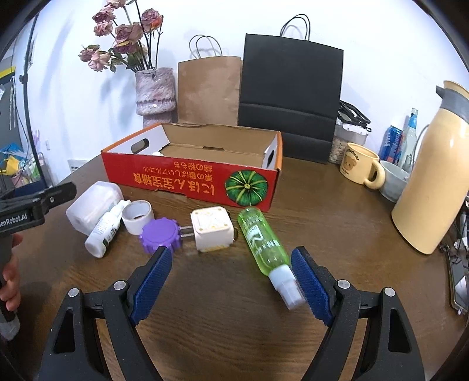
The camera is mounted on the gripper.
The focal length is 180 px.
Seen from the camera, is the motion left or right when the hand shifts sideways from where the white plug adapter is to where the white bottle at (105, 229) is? left
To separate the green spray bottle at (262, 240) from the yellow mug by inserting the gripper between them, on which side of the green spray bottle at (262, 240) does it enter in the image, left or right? right
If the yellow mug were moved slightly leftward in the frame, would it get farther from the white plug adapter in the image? no
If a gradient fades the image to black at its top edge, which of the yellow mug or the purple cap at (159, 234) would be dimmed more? the yellow mug
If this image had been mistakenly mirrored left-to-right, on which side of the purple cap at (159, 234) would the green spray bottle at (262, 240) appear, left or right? left
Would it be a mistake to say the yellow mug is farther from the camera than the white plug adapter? no
